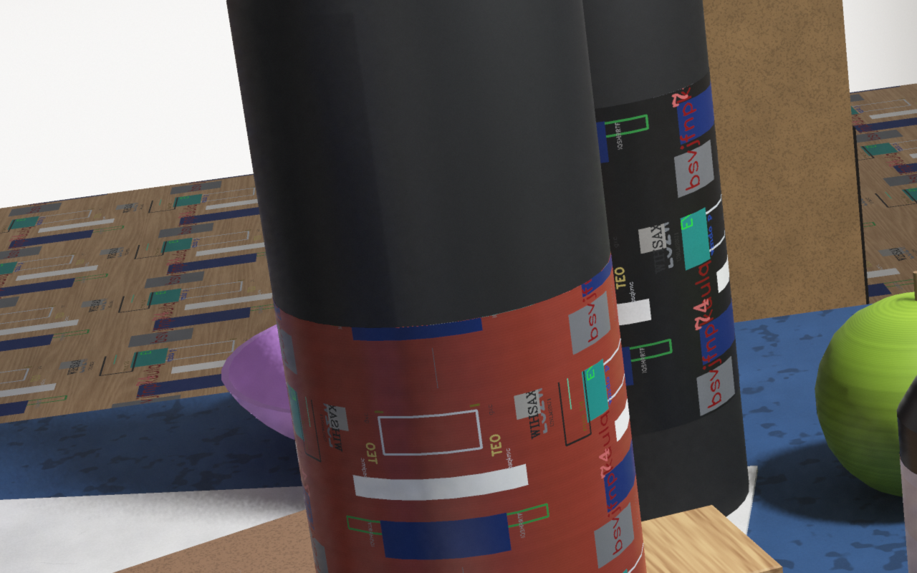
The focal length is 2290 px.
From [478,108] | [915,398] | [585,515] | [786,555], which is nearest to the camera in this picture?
[478,108]

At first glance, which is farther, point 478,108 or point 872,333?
point 872,333

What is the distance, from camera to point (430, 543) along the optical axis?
0.57 meters

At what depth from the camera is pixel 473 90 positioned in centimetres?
53.7

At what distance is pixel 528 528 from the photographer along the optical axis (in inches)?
22.40

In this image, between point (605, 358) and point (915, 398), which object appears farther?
point (915, 398)

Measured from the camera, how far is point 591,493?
578 millimetres

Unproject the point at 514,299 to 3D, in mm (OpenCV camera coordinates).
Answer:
(13, 3, 553)

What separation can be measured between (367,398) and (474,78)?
0.08 metres

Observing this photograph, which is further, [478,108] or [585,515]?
[585,515]

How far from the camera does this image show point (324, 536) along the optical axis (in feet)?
1.94

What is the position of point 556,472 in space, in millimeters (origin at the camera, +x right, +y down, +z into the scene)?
(24, 46, 569)

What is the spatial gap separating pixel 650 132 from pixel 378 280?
0.23 m

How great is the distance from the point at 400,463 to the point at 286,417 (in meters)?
0.31

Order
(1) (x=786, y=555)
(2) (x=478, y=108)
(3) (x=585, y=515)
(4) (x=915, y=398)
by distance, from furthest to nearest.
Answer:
(1) (x=786, y=555), (4) (x=915, y=398), (3) (x=585, y=515), (2) (x=478, y=108)

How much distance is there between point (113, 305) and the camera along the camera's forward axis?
4390 mm

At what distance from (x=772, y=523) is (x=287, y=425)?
7.55 inches

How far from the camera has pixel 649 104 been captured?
75.2 cm

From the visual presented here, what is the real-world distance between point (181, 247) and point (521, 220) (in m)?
4.22

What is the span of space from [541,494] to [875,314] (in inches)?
10.10

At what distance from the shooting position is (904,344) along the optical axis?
772 mm

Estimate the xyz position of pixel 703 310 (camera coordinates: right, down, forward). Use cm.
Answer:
(8.4, 0.8, 78.2)

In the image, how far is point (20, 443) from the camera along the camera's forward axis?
3.211 feet
